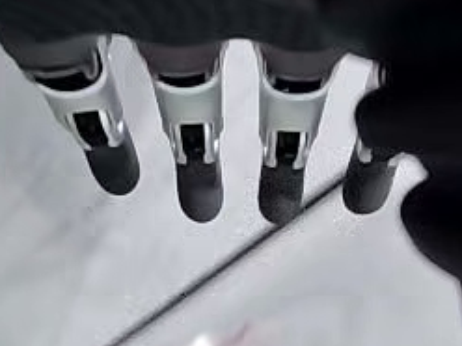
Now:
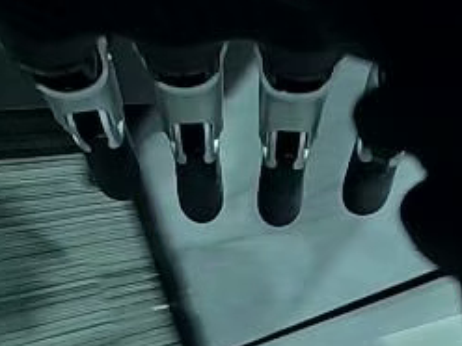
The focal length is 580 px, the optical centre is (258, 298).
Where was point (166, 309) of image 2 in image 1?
out of view
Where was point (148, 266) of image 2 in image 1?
out of view
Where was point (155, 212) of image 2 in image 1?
out of view
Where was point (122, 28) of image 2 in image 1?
on the gripper
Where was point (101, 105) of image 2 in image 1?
on the gripper
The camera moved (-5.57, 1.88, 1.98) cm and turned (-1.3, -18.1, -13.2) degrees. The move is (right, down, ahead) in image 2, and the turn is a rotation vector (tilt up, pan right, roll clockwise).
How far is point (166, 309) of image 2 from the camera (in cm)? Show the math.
Same point in image 1: out of view, so can't triangulate
Depth ≈ 69.0 cm
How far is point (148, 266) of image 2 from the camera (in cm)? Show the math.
Same point in image 1: out of view, so can't triangulate
Depth ≈ 69.2 cm
